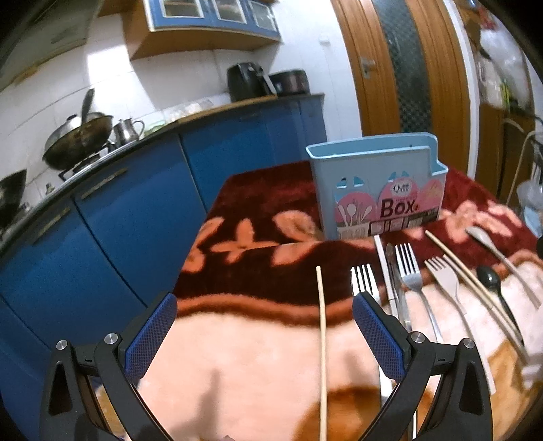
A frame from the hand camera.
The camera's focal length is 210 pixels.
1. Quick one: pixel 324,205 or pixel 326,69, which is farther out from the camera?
Pixel 326,69 is further away.
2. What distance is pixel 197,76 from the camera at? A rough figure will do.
That's 102 centimeters.
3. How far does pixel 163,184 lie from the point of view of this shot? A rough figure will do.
It's roughly 58 centimeters from the lens.
